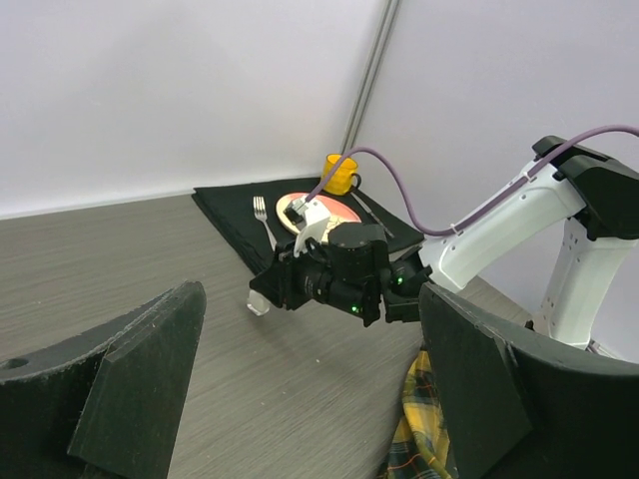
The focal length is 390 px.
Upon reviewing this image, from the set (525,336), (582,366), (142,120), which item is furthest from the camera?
(142,120)

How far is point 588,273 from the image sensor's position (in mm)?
439

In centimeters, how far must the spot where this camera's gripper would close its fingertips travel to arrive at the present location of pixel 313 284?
36.6

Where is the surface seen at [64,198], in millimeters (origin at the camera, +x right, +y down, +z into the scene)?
(-494, -84, 749)

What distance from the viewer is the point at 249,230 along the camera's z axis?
0.813 m

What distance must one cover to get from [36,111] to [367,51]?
2.553ft

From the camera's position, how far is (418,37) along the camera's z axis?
3.155ft

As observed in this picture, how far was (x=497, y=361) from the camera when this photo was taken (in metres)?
0.087

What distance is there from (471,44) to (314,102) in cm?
39.6

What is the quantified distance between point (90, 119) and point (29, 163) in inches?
5.02

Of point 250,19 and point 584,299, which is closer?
point 584,299

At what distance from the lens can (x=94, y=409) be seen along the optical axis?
0.077 m

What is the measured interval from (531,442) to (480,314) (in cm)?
4.0

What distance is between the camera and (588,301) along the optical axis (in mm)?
454

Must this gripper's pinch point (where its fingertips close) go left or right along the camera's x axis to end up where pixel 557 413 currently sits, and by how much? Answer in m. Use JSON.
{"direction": "right", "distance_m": 0.044}

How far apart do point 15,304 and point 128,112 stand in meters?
0.393

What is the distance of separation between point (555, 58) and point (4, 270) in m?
1.034

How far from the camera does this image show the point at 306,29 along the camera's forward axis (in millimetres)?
885

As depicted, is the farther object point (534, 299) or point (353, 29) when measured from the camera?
point (353, 29)

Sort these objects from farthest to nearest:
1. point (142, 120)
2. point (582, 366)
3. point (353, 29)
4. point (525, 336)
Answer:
point (353, 29)
point (142, 120)
point (525, 336)
point (582, 366)

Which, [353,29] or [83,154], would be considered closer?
[83,154]

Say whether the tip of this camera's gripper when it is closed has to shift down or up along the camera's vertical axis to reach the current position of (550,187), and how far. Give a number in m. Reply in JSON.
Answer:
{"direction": "up", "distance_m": 0.074}

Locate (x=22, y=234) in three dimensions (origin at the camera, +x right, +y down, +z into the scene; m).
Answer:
(-0.500, -0.013, 0.651)

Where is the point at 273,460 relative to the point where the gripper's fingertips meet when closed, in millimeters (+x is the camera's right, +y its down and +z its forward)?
(-53, 241, 311)

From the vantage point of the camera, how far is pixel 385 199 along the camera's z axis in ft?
3.729

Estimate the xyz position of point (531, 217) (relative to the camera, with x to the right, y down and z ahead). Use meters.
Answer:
(0.226, -0.026, 0.416)

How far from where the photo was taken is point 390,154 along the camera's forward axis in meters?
1.094
